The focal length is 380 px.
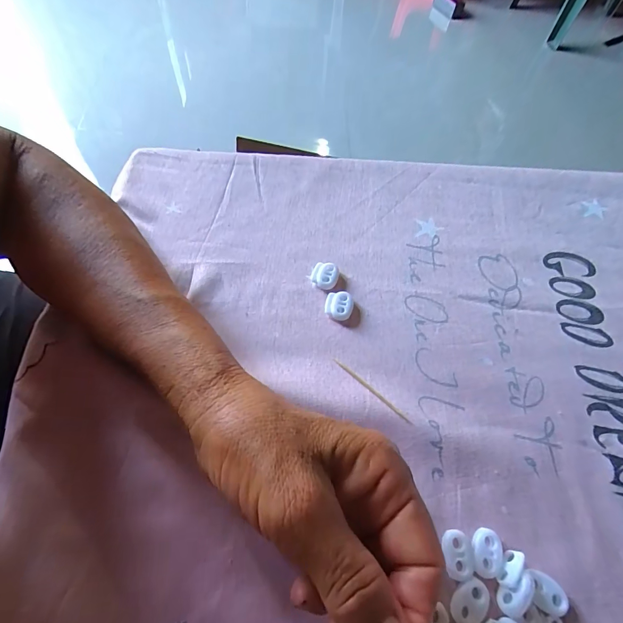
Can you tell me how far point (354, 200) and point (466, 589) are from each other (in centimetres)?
27.3

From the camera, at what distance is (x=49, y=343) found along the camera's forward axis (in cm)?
23.9

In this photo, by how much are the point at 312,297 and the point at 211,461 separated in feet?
0.478

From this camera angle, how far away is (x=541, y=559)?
0.201 m

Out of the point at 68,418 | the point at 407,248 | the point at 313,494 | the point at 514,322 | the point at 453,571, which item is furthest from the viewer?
the point at 407,248

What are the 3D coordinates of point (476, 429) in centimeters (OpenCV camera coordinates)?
(10.2, 7.3, 23.4)

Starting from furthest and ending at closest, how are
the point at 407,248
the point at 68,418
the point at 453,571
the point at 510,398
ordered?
the point at 407,248
the point at 510,398
the point at 68,418
the point at 453,571

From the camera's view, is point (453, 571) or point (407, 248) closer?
point (453, 571)

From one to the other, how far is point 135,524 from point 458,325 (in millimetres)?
232

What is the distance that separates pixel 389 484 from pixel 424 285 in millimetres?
168

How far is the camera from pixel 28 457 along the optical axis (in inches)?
8.36

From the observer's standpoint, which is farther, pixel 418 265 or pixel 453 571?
pixel 418 265

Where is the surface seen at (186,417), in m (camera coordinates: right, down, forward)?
(-0.055, 0.046, 0.167)

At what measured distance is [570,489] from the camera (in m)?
0.220

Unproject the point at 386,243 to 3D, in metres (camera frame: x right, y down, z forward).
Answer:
(0.060, -0.054, 0.305)

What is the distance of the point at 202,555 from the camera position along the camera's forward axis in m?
0.193

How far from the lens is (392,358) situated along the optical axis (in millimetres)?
254

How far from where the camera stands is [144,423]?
22.2cm

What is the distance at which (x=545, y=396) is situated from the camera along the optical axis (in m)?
0.246

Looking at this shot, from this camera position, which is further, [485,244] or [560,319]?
[485,244]

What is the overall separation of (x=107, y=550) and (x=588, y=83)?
2.093 m

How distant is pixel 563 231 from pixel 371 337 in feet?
0.644

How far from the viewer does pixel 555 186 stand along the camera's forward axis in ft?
1.128
